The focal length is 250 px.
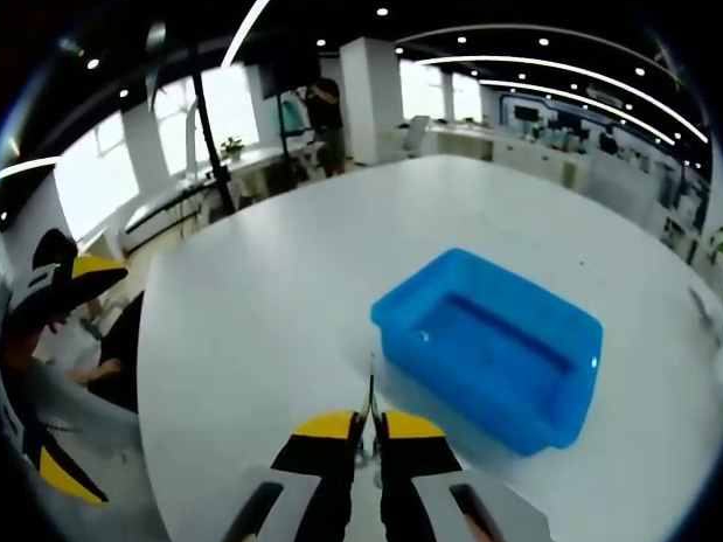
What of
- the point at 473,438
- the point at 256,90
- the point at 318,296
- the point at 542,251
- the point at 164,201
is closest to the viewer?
the point at 473,438

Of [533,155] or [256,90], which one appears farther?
[256,90]

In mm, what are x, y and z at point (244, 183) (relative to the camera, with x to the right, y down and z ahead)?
(-1338, -1021, 2502)

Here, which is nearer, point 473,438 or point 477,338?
point 473,438

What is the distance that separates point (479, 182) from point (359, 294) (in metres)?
0.54

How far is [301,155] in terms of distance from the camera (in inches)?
72.45

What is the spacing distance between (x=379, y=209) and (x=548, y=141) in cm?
445.8

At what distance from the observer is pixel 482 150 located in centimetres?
266.1

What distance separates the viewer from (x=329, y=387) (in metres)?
0.18

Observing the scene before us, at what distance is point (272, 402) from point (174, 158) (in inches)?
154.25

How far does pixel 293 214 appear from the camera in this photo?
0.51 meters

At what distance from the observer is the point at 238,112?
2734 mm

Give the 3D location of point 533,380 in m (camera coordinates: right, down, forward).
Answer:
(0.147, 0.091, 0.159)

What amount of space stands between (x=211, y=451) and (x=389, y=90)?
401.6 cm

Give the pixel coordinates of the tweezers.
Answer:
(372, 395)

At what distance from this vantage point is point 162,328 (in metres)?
0.26

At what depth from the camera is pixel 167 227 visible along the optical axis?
2.71 metres

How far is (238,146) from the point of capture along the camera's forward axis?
2243 mm
